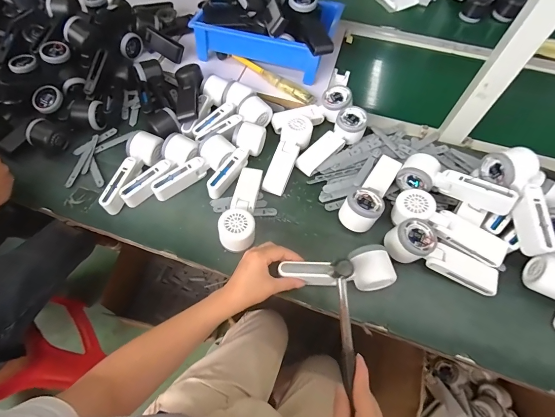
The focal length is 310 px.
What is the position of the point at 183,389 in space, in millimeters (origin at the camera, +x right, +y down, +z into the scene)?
(-167, 319, 540)

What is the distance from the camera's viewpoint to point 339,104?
2.148 feet

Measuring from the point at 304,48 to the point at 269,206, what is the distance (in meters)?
0.357

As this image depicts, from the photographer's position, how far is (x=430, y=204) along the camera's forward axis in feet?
1.742

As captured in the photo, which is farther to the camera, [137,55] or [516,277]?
[137,55]

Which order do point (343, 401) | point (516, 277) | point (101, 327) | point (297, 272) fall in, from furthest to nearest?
point (101, 327) → point (516, 277) → point (297, 272) → point (343, 401)

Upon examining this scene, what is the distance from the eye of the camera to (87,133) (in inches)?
23.95

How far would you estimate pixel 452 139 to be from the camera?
25.97 inches

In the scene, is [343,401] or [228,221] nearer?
[343,401]

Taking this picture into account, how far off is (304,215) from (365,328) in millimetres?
203

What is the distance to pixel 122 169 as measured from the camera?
1.743ft

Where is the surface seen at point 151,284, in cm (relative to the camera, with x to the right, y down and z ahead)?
(-46.8, 28.0, 111.6)

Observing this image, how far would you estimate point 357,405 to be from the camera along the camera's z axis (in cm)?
36.7

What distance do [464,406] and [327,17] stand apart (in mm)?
996

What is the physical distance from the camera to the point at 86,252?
79.1cm

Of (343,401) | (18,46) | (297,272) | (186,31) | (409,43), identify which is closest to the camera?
(343,401)

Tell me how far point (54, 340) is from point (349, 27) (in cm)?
134.9

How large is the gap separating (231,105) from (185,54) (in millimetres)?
280

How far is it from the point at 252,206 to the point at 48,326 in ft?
3.176

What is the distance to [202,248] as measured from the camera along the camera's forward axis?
1.732 feet

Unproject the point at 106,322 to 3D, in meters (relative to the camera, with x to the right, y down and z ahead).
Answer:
(-0.611, 0.408, 1.059)

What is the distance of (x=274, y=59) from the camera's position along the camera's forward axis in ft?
2.405
